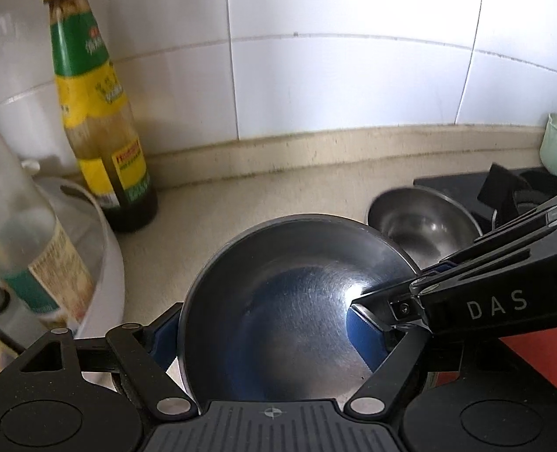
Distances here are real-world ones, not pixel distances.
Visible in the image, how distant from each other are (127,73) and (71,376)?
32.5cm

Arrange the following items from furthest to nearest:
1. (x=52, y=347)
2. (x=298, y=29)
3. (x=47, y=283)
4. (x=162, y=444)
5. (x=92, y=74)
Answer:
(x=298, y=29)
(x=92, y=74)
(x=47, y=283)
(x=52, y=347)
(x=162, y=444)

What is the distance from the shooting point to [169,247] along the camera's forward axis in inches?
12.87

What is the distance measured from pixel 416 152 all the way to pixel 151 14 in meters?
0.388

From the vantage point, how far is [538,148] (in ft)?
1.593

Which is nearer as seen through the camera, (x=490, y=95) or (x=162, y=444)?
(x=162, y=444)

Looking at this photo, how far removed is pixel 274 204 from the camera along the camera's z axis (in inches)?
14.48

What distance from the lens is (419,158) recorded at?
436mm

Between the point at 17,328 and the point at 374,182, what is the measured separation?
432mm

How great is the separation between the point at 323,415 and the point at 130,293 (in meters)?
0.273

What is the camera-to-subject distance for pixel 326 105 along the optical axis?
382 millimetres

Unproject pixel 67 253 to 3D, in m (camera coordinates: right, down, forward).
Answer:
(-0.142, 0.018, 0.187)

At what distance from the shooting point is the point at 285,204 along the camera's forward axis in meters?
0.368

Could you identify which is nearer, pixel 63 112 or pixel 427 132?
pixel 63 112

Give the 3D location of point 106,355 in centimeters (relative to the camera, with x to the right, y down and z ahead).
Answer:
(-5.1, 3.8, 8.3)

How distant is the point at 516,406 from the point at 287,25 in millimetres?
357

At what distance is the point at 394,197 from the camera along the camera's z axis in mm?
290

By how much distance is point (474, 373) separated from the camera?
64 millimetres

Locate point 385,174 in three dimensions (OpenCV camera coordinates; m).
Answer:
(0.138, -0.067, 0.407)

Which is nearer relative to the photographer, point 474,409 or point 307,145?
point 474,409

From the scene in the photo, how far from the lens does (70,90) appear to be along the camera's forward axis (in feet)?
0.710

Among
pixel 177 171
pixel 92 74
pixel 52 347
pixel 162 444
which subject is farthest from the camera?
pixel 177 171

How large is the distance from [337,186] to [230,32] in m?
0.216
